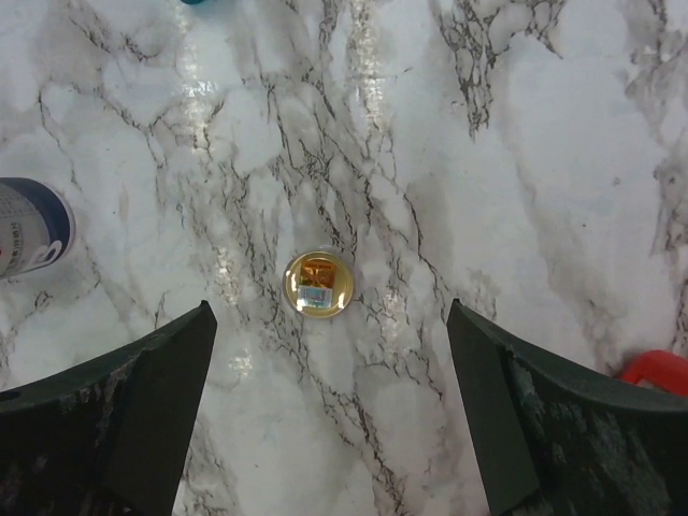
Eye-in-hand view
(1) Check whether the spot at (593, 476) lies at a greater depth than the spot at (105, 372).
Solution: no
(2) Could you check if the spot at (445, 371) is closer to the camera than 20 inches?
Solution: yes
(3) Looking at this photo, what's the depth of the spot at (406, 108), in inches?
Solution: 8.6
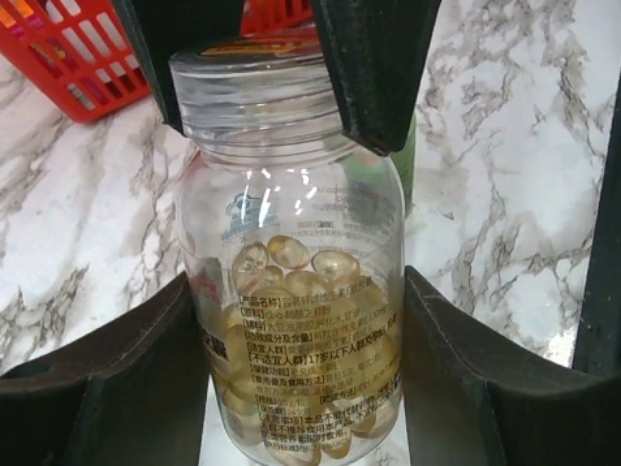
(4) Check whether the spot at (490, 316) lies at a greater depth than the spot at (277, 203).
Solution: yes
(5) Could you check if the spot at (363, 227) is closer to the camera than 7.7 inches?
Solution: yes
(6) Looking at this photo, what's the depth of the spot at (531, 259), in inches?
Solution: 15.0
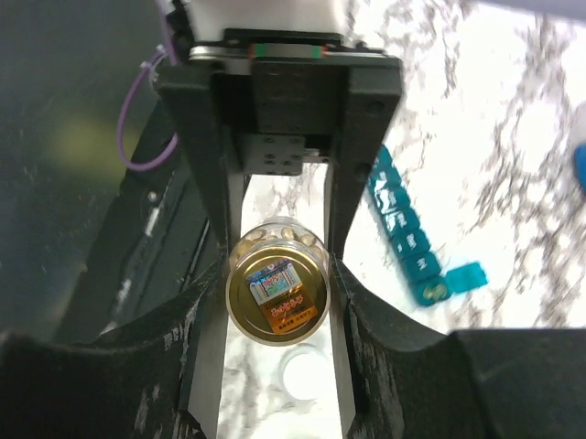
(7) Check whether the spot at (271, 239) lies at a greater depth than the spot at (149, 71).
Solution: no
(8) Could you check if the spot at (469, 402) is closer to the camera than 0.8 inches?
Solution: no
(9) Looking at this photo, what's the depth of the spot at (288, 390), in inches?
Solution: 12.5
